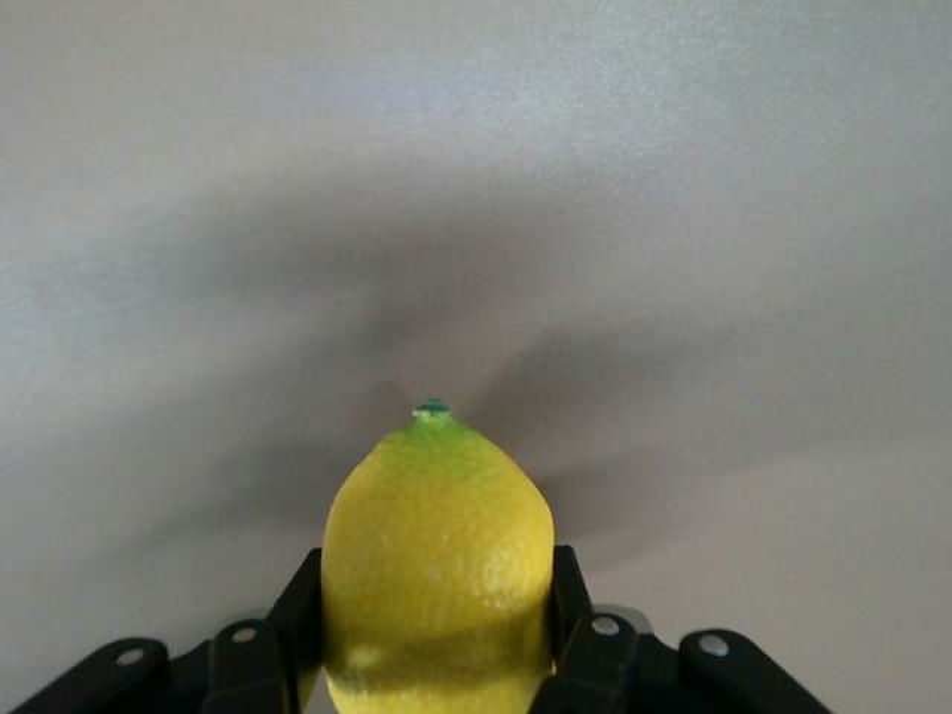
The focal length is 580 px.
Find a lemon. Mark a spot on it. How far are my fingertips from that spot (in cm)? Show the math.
Where the fingertips would meet: pixel (441, 568), depth ~ 16.4 cm
Lemon: pixel (441, 534), depth ~ 11.9 cm
Forward = object depth - fingertip depth = 11.9 - 16.4 = -4.5 cm
Right of the fingertips ~ 0.3 cm
Down from the fingertips ~ -2.3 cm
Total distance = sqrt(forward**2 + right**2 + down**2) = sqrt((-4.5)**2 + 0.3**2 + (-2.3)**2) = 5.1 cm
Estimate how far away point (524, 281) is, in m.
0.172
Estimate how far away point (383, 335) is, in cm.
17.7
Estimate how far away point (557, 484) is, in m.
0.192
